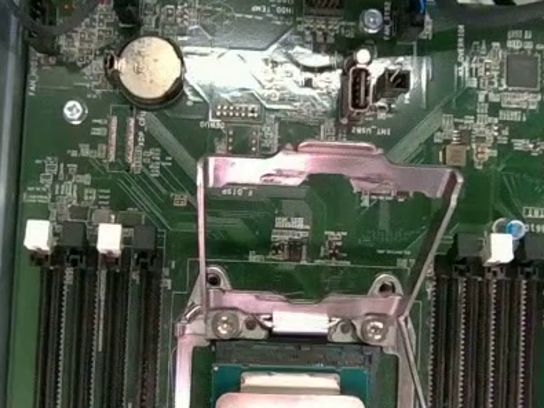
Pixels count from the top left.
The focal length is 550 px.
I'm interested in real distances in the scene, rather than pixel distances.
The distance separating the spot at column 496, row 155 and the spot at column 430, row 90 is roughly 3.1 cm.
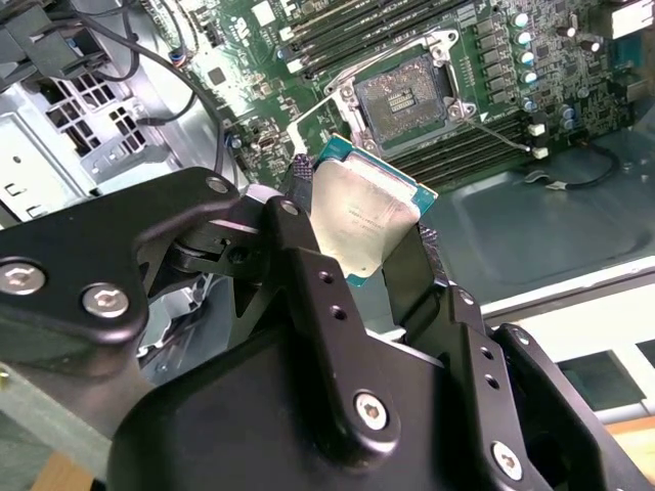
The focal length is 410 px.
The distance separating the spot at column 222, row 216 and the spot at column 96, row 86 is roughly 27.3 cm.
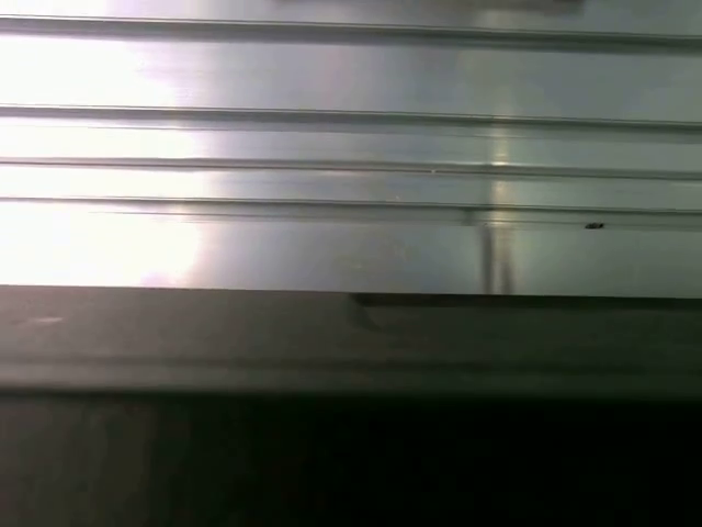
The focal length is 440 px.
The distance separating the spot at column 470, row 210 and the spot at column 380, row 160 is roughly 4.7 cm.
